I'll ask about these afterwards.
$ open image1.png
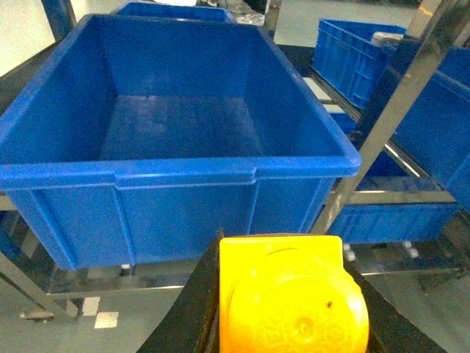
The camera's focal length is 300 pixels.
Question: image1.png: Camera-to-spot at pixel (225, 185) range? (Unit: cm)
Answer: 26.3

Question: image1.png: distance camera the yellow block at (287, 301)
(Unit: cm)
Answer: 6.0

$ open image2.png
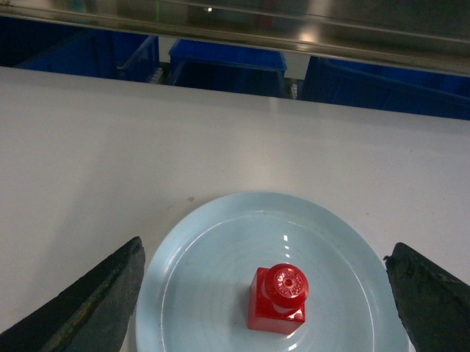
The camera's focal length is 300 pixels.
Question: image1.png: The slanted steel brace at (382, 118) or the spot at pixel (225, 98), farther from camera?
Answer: spot at pixel (225, 98)

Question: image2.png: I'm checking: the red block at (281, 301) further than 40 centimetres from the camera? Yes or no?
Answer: no

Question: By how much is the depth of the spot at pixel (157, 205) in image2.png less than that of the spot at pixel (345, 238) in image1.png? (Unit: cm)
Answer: 65.0

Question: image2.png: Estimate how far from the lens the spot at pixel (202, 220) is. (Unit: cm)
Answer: 23.6

